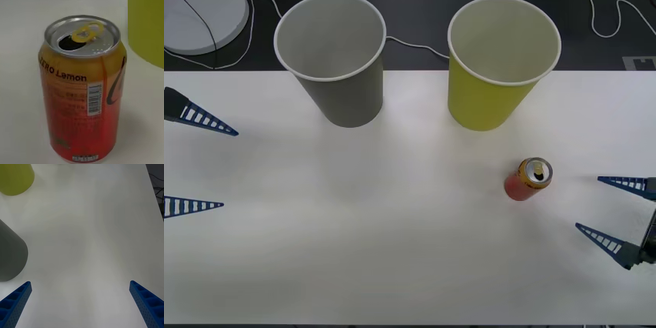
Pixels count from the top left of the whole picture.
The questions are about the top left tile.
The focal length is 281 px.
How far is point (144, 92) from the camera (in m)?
0.34
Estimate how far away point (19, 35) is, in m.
0.43
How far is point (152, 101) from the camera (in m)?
0.33
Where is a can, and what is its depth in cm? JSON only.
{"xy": [82, 89], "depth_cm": 19.5}
